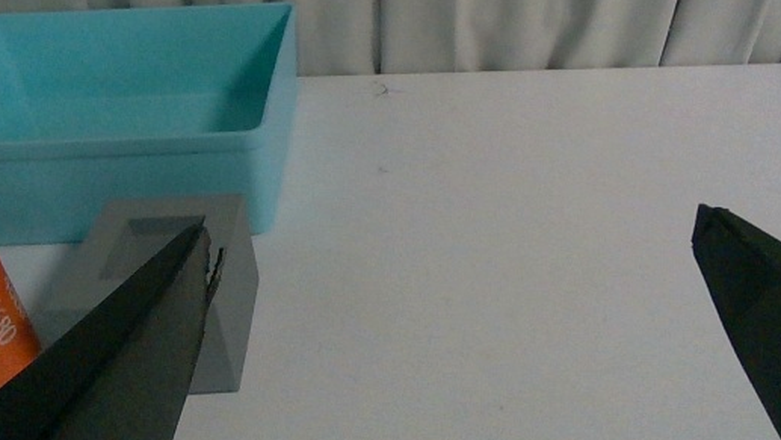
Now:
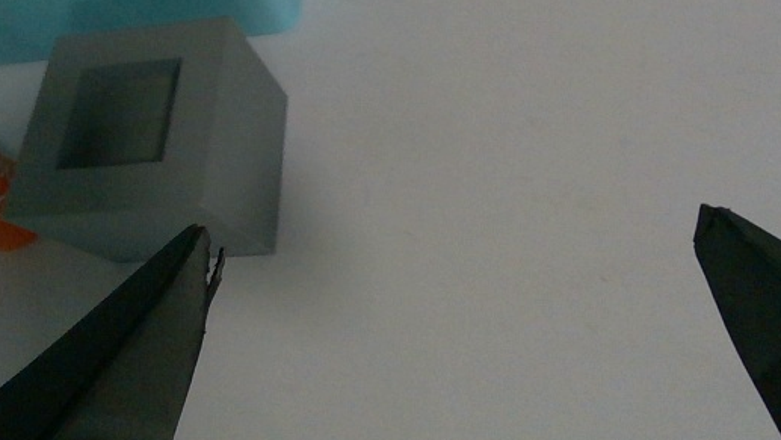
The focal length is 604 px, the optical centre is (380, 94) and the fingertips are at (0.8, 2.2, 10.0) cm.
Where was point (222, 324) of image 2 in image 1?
out of view
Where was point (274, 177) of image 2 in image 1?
[245, 330]
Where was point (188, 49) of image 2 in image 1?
[210, 210]
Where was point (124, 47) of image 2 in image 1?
[162, 207]
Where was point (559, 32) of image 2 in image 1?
[463, 243]
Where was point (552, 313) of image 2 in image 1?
[461, 431]
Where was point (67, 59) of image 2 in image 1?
[117, 211]
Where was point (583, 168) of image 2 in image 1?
[482, 331]
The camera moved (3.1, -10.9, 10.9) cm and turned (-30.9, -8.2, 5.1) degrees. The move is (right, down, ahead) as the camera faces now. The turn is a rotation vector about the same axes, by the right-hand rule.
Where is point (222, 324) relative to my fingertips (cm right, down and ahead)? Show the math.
In image 1: out of view, so can't triangulate
Estimated depth ≈ 28.9 cm
Right of the camera = (x − centre x) × depth ÷ focal length = (222 − 380) × 28.9 ÷ 604 = -7.6 cm
Down from the camera = (y − centre y) × depth ÷ focal length = (324 − 94) × 28.9 ÷ 604 = 11.0 cm
Offset = (right, down, depth) − fingertips = (-7.6, 11.0, 28.9) − (0.8, 2.2, 10.0) = (-8.4, 8.8, 18.9) cm
Would the fingertips close on that exact spot? no
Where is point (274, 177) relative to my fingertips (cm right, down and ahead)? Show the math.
In image 1: (245, 330)
Lens distortion: small
Without the rotation = (245, 330) rotated by (30.9, 8.2, -5.1) degrees = (346, -3)
Parallax in y = -3 − 177 = -180 px
Pixels from centre = -3 − 94 = -97 px
Depth = (focal length × move down − pixels from centre × move ahead) ÷ parallax = (604 × (-10.9) − (-97) × 10.9) ÷ (-180) = (-6583.6 − (-1057.3)) ÷ (-180) = -5526.3 ÷ (-180) = 30.7 cm
Right of the camera = (x − centre x) × depth ÷ focal length = (274 − 380) × 30.7 ÷ 604 = -5.4 cm
Down from the camera = (y − centre y) × depth ÷ focal length = (177 − 94) × 30.7 ÷ 604 = 4.2 cm
Offset = (right, down, depth) − fingertips = (-5.4, 4.2, 30.7) − (0.8, 2.2, 10.0) = (-6.2, 2.0, 20.7) cm
Would the fingertips close on that exact spot? no
